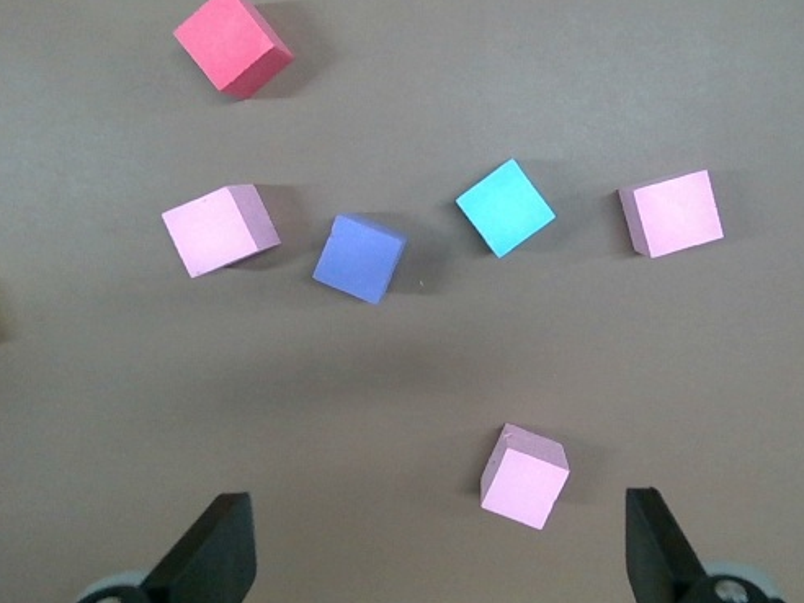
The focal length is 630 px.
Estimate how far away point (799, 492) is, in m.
0.615
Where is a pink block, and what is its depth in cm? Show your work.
Position in the image: (226, 36)
Edge pixels: (203, 69), (263, 21)
Size in the image = √((263 - 203)² + (69 - 21)²) = 77 px
True size ≈ 6.2 cm
Depth = focal length · true size / size in the image = 630 · 6.2 / 77 = 50.7 cm
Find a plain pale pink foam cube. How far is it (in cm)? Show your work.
Position in the image: (528, 469)
Edge pixels: (509, 516), (539, 437)
Size in the image = √((539 - 509)² + (516 - 437)²) = 85 px
True size ≈ 7.5 cm
Depth = focal length · true size / size in the image = 630 · 7.5 / 85 = 55.6 cm
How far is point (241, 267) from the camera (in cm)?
58.9
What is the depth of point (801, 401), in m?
0.602
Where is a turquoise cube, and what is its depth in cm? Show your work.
Position in the image: (502, 206)
Edge pixels: (483, 178), (527, 237)
Size in the image = √((527 - 483)² + (237 - 178)²) = 74 px
True size ≈ 6.0 cm
Depth = focal length · true size / size in the image = 630 · 6.0 / 74 = 51.1 cm
